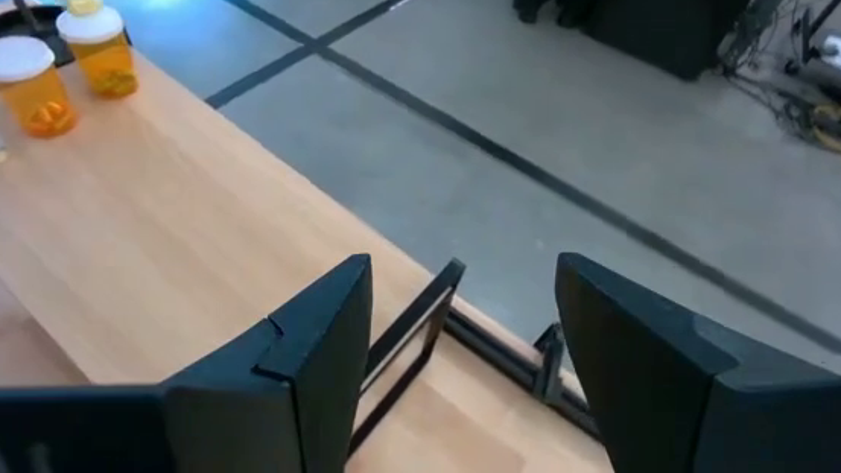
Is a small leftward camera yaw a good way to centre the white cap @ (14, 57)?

Yes

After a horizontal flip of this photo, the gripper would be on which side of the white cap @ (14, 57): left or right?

Left

